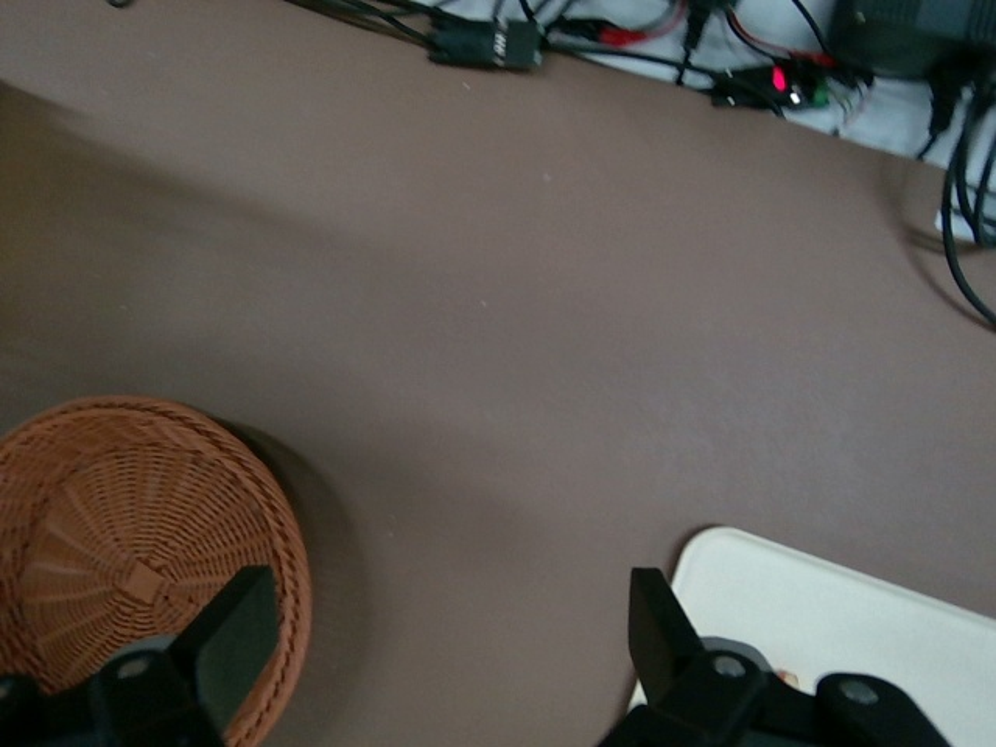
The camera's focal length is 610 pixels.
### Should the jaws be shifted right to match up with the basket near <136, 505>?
No.

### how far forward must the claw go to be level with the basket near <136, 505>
Approximately 30 centimeters.

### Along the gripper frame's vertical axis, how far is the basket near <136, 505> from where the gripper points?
9 centimeters down.

